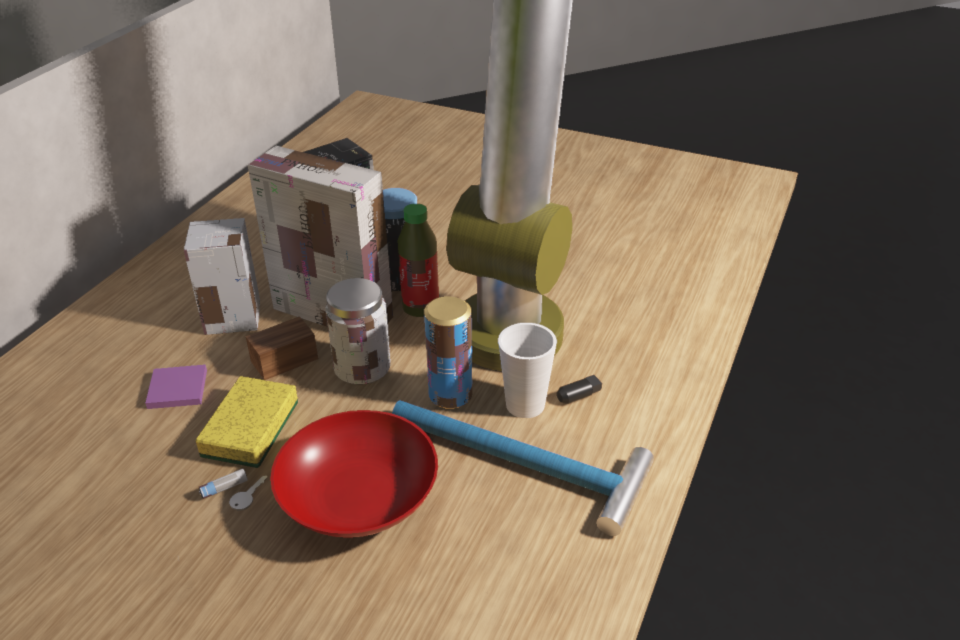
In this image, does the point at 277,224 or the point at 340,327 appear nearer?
the point at 340,327

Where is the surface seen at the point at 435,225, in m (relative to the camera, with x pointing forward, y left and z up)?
(1.421, 0.069, 0.147)

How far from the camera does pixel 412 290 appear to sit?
121.0cm

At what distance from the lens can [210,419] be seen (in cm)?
104.1

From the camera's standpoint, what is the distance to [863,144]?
3.464 m

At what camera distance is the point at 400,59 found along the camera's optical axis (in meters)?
3.646

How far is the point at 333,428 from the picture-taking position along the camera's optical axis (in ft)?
3.361

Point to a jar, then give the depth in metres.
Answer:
(358, 331), 1.070 metres

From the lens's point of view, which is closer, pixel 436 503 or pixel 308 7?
pixel 436 503

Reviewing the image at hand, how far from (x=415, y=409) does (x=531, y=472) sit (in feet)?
0.505

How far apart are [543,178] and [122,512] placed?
0.586 meters

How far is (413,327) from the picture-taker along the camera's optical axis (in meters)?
1.218

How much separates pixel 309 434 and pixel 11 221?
53.4 cm

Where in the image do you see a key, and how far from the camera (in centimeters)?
(245,497), 98.1 centimeters

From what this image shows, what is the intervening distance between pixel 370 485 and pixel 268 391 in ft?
0.603

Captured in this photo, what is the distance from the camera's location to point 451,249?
108.5 centimetres

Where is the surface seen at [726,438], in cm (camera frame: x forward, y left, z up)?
(223.5, -60.5, -29.1)

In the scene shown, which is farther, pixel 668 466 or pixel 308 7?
pixel 308 7

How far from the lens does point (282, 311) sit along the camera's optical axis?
1.245m
